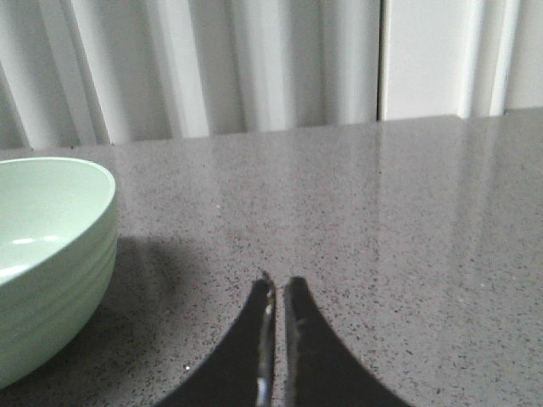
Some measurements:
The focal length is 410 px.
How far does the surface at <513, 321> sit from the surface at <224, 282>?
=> 200 millimetres.
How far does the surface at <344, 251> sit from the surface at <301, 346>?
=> 275 millimetres.
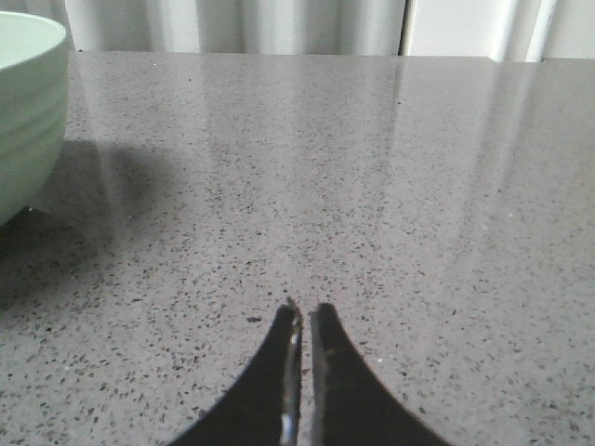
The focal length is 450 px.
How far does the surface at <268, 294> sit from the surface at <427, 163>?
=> 182 millimetres.
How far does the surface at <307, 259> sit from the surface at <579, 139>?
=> 284 millimetres.
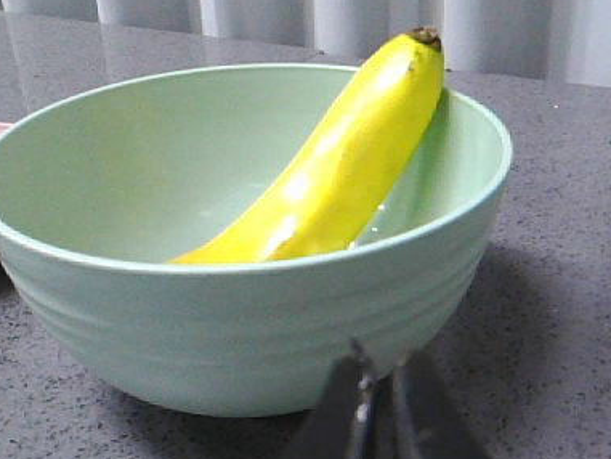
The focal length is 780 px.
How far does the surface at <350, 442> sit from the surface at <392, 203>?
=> 280 millimetres.
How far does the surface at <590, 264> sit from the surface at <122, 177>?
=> 234 millimetres.
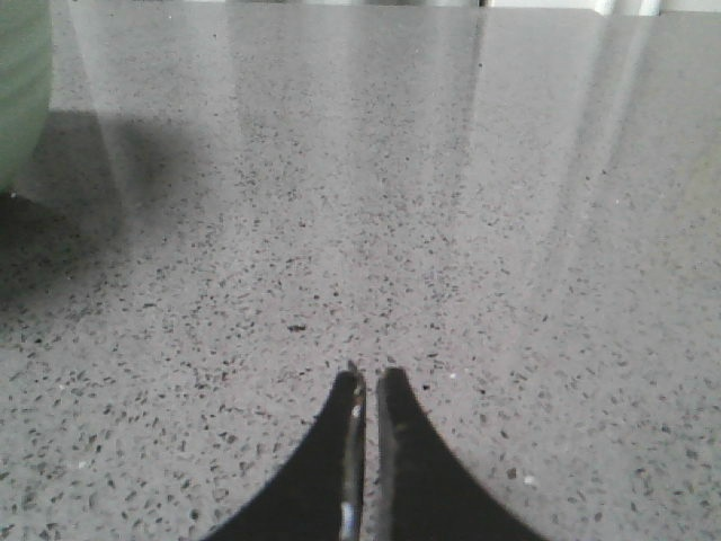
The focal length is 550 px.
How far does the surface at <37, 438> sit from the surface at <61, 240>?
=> 102 millimetres.
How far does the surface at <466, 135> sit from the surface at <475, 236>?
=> 109 millimetres.
